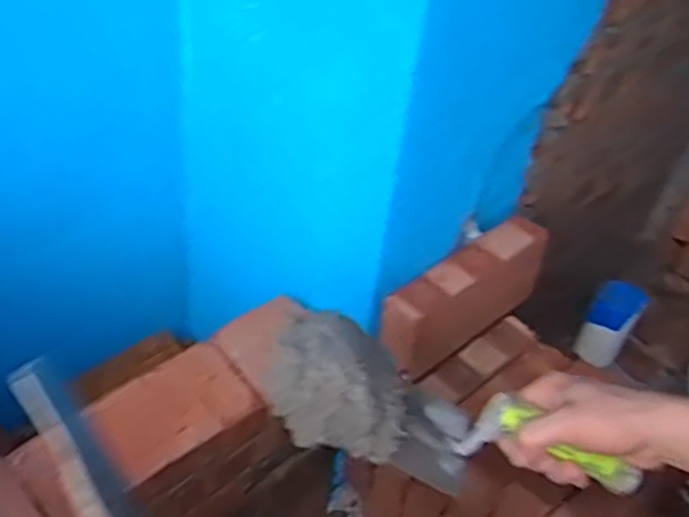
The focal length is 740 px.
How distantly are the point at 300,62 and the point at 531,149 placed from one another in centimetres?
31.0

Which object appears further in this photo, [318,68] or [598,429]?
[318,68]

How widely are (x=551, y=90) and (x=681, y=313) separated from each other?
2.747 feet

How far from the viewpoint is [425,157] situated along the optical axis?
0.677 metres

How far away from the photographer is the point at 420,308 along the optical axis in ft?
2.443

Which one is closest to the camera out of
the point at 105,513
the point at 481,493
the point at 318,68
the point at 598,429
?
the point at 105,513

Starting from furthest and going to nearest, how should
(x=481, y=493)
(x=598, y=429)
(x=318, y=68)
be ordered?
(x=481, y=493) > (x=318, y=68) > (x=598, y=429)

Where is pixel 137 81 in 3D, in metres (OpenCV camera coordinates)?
(-0.225, -0.192, 0.793)

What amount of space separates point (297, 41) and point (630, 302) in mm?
765

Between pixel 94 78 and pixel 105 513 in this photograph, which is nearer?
pixel 105 513

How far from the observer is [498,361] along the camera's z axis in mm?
841

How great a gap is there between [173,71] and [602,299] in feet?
2.565

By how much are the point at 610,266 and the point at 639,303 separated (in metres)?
0.235

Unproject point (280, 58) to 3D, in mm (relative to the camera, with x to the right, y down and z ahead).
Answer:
(-62, -194, 712)

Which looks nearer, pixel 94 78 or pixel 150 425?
pixel 150 425

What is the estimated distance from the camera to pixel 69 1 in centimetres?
72.7

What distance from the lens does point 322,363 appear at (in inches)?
21.93

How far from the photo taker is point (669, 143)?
1.094 metres

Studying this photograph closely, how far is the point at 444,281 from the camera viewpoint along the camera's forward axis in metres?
0.785

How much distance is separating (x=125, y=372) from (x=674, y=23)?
33.09 inches

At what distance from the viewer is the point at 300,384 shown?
0.555 m

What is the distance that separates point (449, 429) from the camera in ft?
2.047

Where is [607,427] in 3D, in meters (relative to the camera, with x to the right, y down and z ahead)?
(0.187, 0.120, 0.529)
